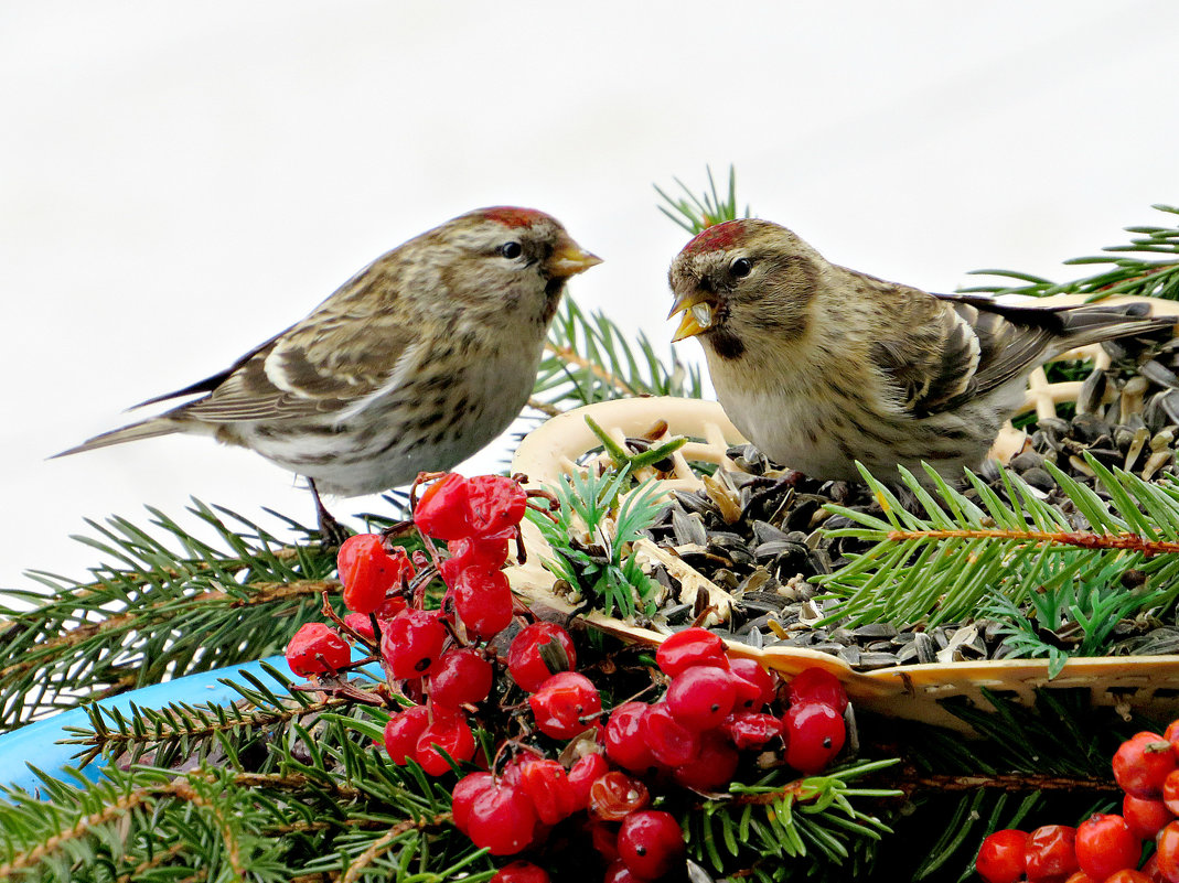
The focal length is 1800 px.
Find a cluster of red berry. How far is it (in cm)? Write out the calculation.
Location: (556, 696)
Endpoints: (343, 596), (815, 771)
Size in pixels = √((815 - 343)² + (771 - 596)²) = 503 px
Actual size ≈ 9.8 cm
Depth = focal length × actual size / size in pixels = 1800 × 9.8 / 503 = 35.1 cm
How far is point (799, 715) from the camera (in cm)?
34.9
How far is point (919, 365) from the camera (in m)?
0.501
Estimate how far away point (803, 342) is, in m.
0.495
